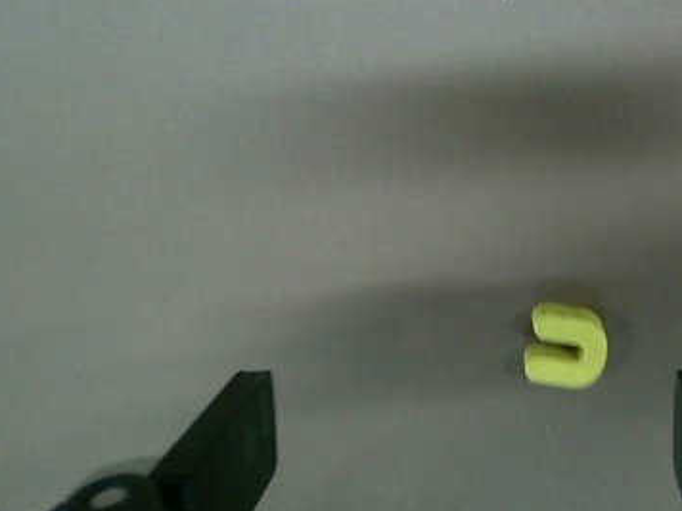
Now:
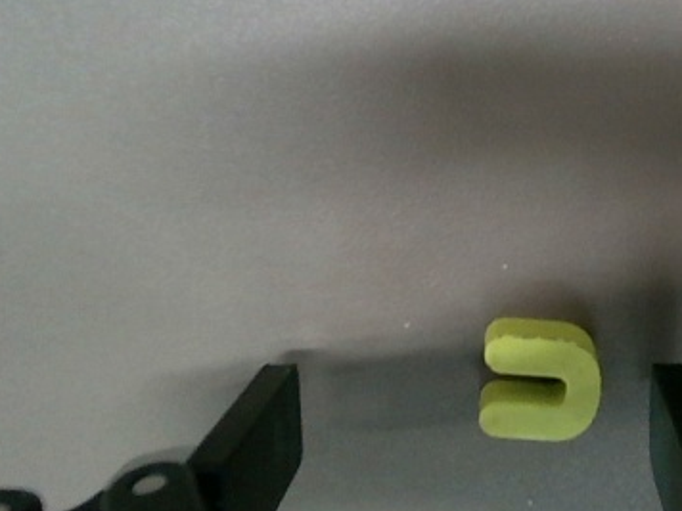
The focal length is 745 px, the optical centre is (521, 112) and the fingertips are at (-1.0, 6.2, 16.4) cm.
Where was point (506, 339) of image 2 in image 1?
[546, 317]
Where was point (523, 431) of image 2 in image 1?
[552, 379]
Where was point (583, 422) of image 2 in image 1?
[594, 375]
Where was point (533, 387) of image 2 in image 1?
[561, 351]
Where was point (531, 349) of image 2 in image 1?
[562, 325]
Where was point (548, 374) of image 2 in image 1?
[572, 343]
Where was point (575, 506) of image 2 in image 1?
[581, 433]
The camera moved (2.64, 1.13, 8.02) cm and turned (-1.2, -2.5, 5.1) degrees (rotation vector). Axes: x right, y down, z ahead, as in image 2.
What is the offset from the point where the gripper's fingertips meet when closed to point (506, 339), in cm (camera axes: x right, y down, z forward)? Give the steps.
Match in image 1: (546, 317)
Lens distortion: small
With the camera's turn undone = (546, 317) rotated by (1.2, 2.5, -5.1) degrees = (596, 296)
Parallax in x = 596 - 506 = 90 px
Pixels from centre = 596 - 521 = 75 px
Depth = (focal length * move right - pixels from centre * move ahead) / parallax = (745 * 2.64 - 75 * 8.02) / 90 = (1966.8 - 601.5) / 90 = 1365.3 / 90 = 15.2 cm
Right of the camera = (x - centre x) * depth / focal length = (506 - 521) * 15.2 / 745 = -0.3 cm
Down from the camera = (y - centre y) * depth / focal length = (339 - 112) * 15.2 / 745 = 4.6 cm
Offset = (right, down, depth) - fingertips = (-0.3, 4.6, 15.2) - (-1.0, 6.2, 16.4) = (0.7, -1.6, -1.2) cm
Would closing now pinch that exact spot? maybe
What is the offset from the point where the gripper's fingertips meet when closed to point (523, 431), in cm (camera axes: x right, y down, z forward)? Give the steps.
Match in image 1: (552, 379)
Lens distortion: small
With the camera's turn undone = (552, 379) rotated by (1.2, 2.5, -5.1) degrees = (607, 357)
Parallax in x = 607 - 523 = 84 px
Pixels from centre = 607 - 521 = 86 px
Depth = (focal length * move right - pixels from centre * move ahead) / parallax = (745 * 2.64 - 86 * 8.02) / 84 = (1966.8 - 689.72) / 84 = 1277.08 / 84 = 15.2 cm
Right of the camera = (x - centre x) * depth / focal length = (523 - 521) * 15.2 / 745 = 0.0 cm
Down from the camera = (y - centre y) * depth / focal length = (431 - 112) * 15.2 / 745 = 6.5 cm
Offset = (right, down, depth) - fingertips = (0.0, 6.5, 15.2) - (-1.0, 6.2, 16.4) = (1.0, 0.3, -1.2) cm
Would closing now pinch that exact spot? yes
